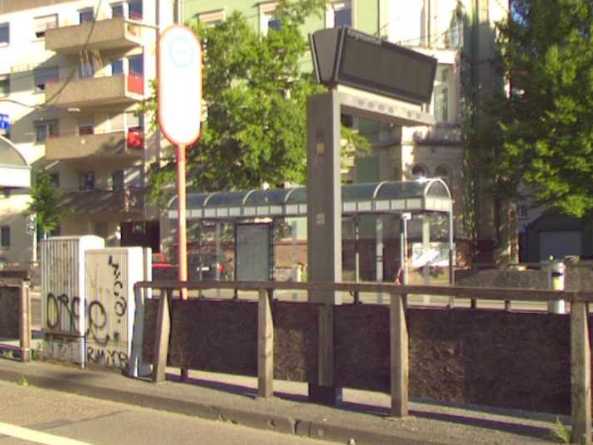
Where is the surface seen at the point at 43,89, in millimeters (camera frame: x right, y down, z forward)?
(-13008, -6628, 42145)

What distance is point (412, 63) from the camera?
8044 millimetres

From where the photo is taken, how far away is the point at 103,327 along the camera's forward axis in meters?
8.94

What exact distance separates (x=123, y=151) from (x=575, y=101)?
21050 millimetres

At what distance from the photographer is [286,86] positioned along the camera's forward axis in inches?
1350

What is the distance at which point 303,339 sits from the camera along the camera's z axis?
23.5 feet

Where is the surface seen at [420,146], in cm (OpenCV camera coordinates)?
(513, -306, 3468)

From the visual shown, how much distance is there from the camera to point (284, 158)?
3007 centimetres

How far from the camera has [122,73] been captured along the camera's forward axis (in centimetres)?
4209

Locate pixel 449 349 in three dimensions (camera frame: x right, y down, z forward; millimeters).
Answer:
(1157, 936, 6294)

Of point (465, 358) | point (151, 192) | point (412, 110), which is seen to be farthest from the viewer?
point (151, 192)

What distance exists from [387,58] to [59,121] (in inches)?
1521

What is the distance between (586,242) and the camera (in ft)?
164

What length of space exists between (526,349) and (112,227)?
37.8 m

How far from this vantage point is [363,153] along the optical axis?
119 feet

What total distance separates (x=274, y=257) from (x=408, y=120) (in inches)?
578

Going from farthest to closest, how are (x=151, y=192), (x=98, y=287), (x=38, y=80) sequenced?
1. (x=38, y=80)
2. (x=151, y=192)
3. (x=98, y=287)

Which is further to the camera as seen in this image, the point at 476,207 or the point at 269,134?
the point at 476,207

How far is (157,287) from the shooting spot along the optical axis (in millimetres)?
8371

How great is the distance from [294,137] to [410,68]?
886 inches

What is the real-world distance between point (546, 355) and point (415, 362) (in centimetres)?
108

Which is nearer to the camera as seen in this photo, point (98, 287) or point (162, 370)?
point (162, 370)
